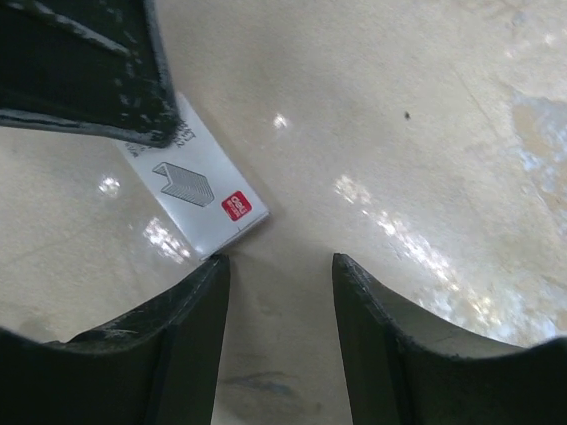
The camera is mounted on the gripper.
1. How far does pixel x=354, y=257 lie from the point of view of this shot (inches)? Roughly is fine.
6in.
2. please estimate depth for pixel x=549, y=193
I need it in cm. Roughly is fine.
15cm.
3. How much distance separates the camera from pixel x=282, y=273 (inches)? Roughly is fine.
6in.
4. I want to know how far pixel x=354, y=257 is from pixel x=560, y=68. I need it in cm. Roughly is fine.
11cm.
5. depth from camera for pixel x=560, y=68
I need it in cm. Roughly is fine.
15cm.
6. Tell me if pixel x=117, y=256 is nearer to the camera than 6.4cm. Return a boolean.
False
